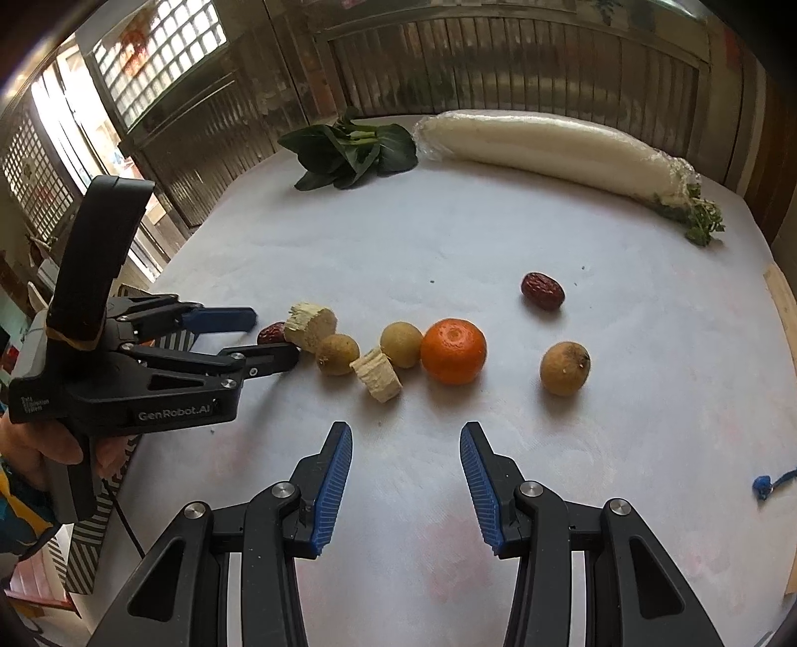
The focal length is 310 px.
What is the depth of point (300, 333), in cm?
17.1
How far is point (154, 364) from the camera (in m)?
0.113
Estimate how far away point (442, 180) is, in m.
0.276
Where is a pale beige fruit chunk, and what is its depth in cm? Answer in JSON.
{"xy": [374, 372], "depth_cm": 14.9}
